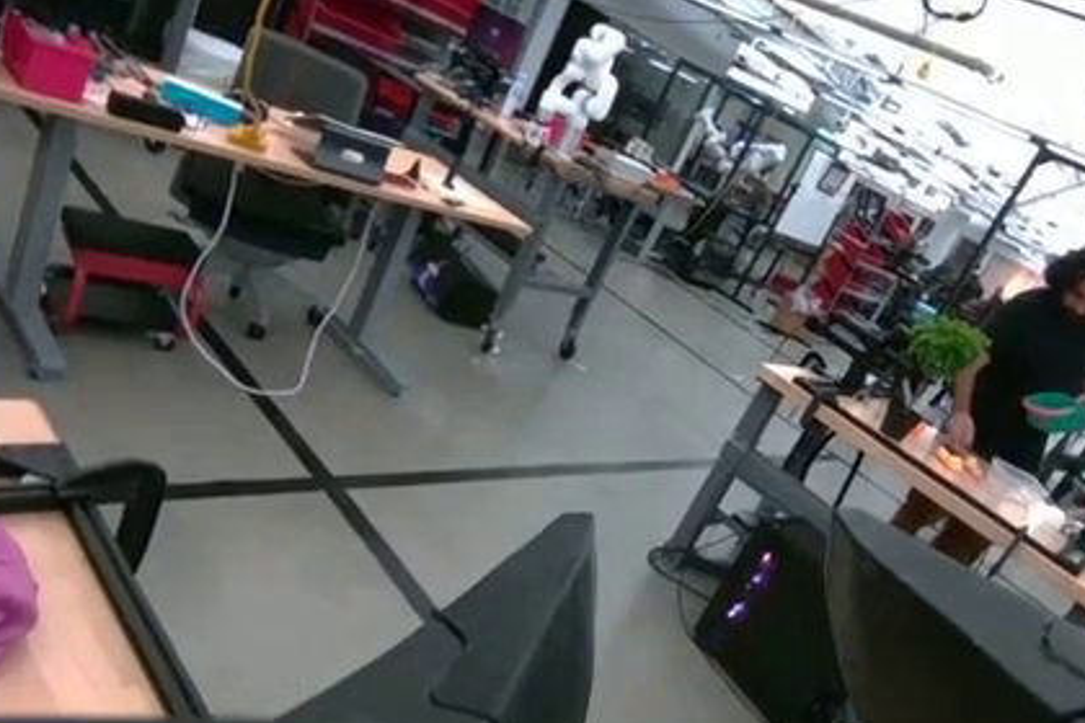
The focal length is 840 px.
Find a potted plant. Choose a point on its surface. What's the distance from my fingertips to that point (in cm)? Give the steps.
Where the fingertips would meet: pixel (709, 543), depth ≈ 10.9 cm
Potted plant: pixel (944, 347), depth ≈ 263.4 cm
Ahead = object depth - fingertip depth = 263.4 - 10.9 = 252.5 cm
Right of the fingertips ≈ 99.0 cm
Down from the fingertips ≈ -19.0 cm
Straight-line distance = sqrt(ahead^2 + right^2 + down^2) = sqrt(252.5^2 + 99.0^2 + (-19.0)^2) = 271.9 cm
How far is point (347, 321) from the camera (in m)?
3.47
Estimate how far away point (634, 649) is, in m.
2.52
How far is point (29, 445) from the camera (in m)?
0.79
